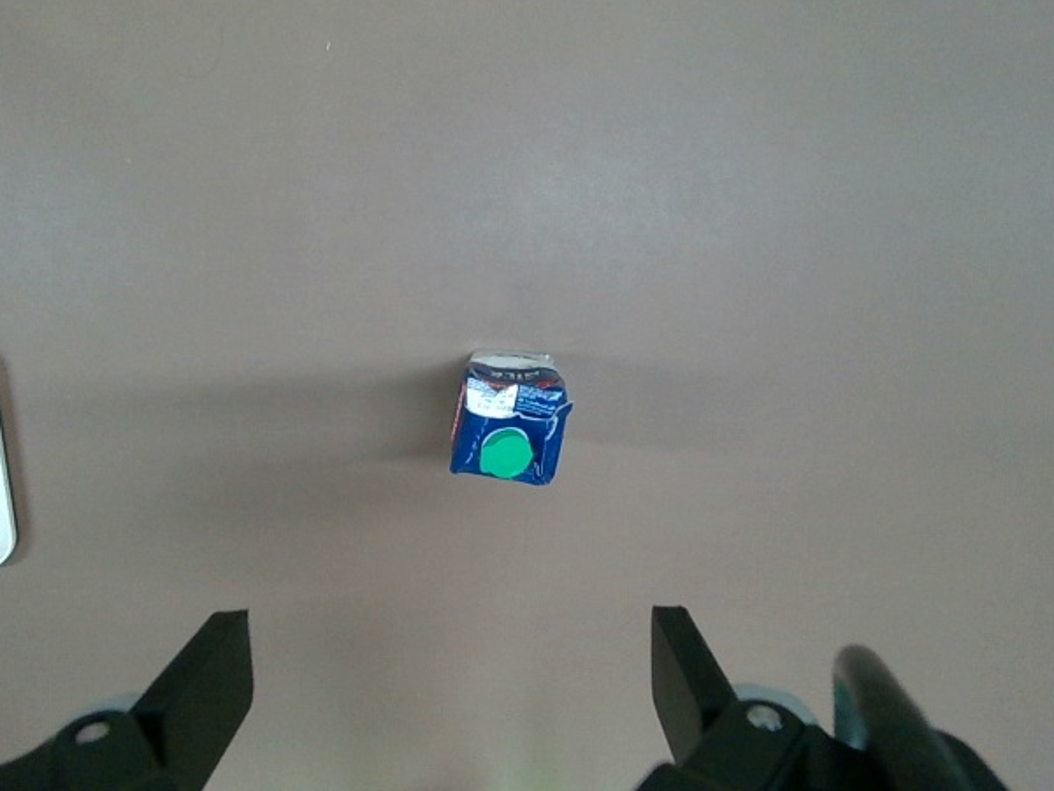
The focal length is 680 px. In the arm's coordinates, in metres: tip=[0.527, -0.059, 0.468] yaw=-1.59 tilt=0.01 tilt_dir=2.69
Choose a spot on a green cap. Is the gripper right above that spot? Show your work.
Green cap: at (505, 449)
Going straight down, the gripper lands at: (477, 412)
Offset right in the picture ≈ 0.017 m
Offset up in the picture ≈ -0.023 m
Picture right, in the arm's axes = (cos(yaw), sin(yaw)) = (cos(-1.59), sin(-1.59)) = (-0.019, -1.000)
Picture up, in the arm's axes = (-sin(yaw), cos(yaw)) = (1.000, -0.019)
Move = offset right × picture right + offset up × picture up = 0.017 × (-0.019, -1.000) + (-0.023) × (1.000, -0.019) = (-0.023, -0.017) m
New position = tip + move = (0.527, -0.059) + (-0.023, -0.017) = (0.504, -0.076) m
Length of the move = √((-0.023)² + (-0.017)²) = 0.029 m
Lined up (within 0.02 m)? 0.029 ≥ 0.02, so no
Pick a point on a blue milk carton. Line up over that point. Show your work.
Blue milk carton: at (513, 408)
Going straight down, the gripper lands at: (477, 412)
Offset right in the picture ≈ 0.023 m
Offset up in the picture ≈ 0.002 m
Picture right, in the arm's axes = (cos(yaw), sin(yaw)) = (cos(-1.59), sin(-1.59)) = (-0.019, -1.000)
Picture up, in the arm's axes = (-sin(yaw), cos(yaw)) = (1.000, -0.019)
Move = offset right × picture right + offset up × picture up = 0.023 × (-0.019, -1.000) + 0.002 × (1.000, -0.019) = (0.002, -0.023) m
New position = tip + move = (0.527, -0.059) + (0.002, -0.023) = (0.529, -0.082) m
Length of the move = √(0.002² + (-0.023)²) = 0.023 m
Lined up before the move (within 0.02 m)? 0.023 ≥ 0.02, so no
